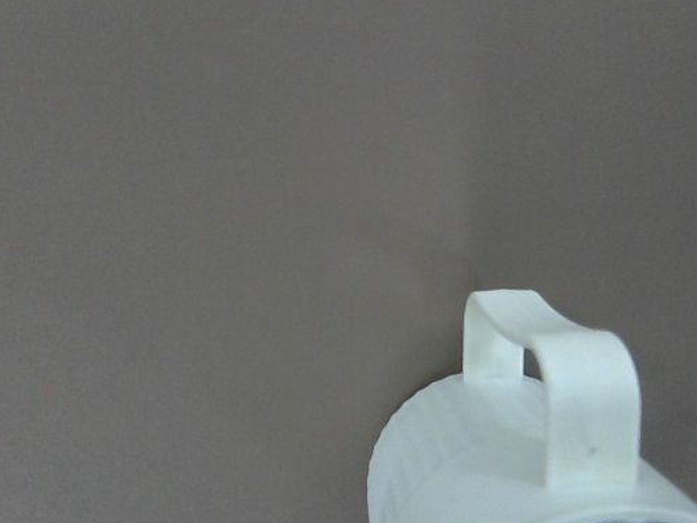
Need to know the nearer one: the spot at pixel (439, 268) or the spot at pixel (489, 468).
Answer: The spot at pixel (489, 468).
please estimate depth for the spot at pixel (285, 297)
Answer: About 202 millimeters.
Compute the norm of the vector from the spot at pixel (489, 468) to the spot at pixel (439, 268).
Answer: About 69 millimeters.
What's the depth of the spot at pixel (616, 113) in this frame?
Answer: About 200 millimeters.
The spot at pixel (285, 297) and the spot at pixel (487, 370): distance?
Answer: About 66 millimeters.
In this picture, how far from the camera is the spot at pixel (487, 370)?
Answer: About 194 millimeters.
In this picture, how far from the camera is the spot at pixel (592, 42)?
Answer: About 197 millimeters.
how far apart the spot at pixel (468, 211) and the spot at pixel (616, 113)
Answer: About 55 millimeters.
